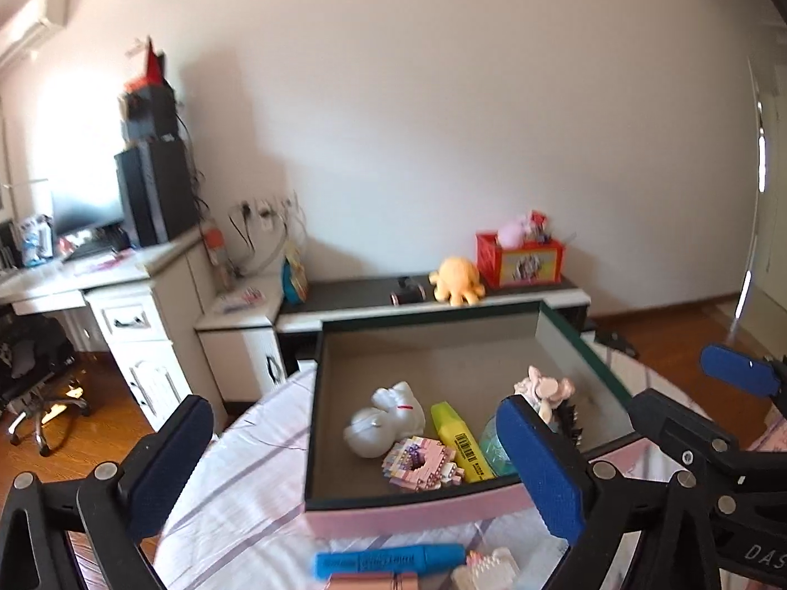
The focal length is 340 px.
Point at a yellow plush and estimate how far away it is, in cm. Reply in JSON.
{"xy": [457, 280], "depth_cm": 114.1}
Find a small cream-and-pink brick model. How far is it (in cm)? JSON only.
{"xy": [416, 463], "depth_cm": 24.6}
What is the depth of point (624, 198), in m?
1.253
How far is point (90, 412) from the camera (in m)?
1.297
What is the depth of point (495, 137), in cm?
118.9
